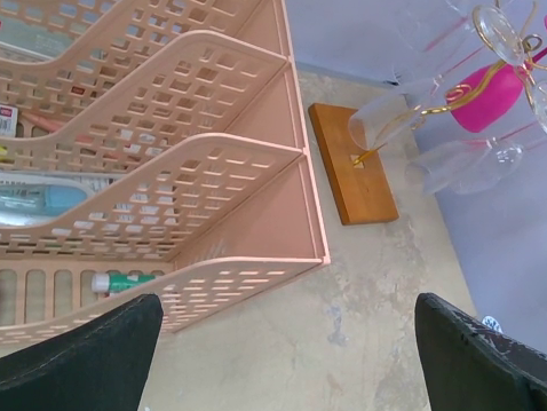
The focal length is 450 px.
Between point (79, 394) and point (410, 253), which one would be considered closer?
point (79, 394)

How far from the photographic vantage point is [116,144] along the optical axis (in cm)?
42.6

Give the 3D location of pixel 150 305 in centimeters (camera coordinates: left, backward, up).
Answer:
(3.8, -13.9, -3.1)

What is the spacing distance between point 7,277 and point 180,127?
0.215 m

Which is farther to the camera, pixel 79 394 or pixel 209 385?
pixel 209 385

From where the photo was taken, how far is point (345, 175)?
723mm

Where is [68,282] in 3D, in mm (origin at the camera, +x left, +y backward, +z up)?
(204, -457, -77)

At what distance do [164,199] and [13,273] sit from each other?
0.191 metres

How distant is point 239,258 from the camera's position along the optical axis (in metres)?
0.252

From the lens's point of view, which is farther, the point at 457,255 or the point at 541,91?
the point at 457,255

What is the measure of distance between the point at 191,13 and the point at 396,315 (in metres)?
0.521

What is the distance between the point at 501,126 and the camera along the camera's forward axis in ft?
2.615

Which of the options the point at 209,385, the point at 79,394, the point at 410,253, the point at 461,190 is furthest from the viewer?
the point at 410,253

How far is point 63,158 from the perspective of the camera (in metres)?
0.433

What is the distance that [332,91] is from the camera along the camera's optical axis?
825 mm

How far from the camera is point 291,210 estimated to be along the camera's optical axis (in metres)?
0.323

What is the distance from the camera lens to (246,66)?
348 millimetres

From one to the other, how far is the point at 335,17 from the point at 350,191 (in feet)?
0.944

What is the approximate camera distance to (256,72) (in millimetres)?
354

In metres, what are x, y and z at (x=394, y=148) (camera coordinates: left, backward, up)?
(-0.237, -0.862, 0.112)

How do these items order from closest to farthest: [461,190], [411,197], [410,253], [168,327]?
[168,327]
[461,190]
[410,253]
[411,197]

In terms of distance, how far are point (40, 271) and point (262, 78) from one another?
288 mm

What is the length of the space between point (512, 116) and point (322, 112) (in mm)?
352
